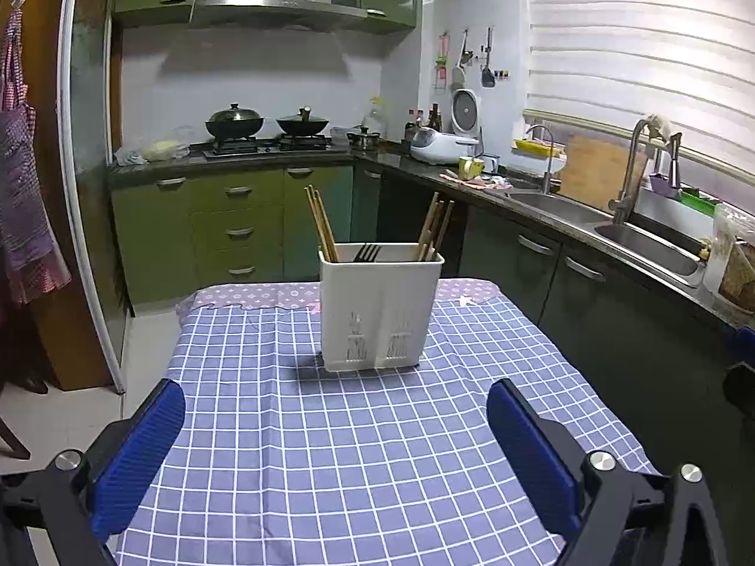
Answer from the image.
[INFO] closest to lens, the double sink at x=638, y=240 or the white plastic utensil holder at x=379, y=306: the white plastic utensil holder
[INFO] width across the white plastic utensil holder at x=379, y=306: 138 mm
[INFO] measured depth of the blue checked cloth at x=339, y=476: 333 mm
